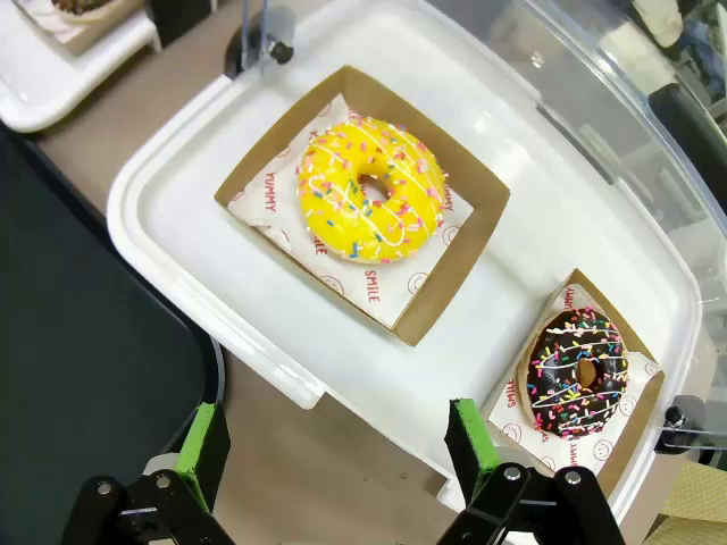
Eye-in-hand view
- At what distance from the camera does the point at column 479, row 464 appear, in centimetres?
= 10.7
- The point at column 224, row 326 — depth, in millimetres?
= 216
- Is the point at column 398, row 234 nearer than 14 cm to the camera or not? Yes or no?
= no
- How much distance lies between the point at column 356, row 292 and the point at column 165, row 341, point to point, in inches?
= 4.8
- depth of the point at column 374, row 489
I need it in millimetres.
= 244
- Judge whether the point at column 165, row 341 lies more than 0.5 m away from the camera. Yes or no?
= no
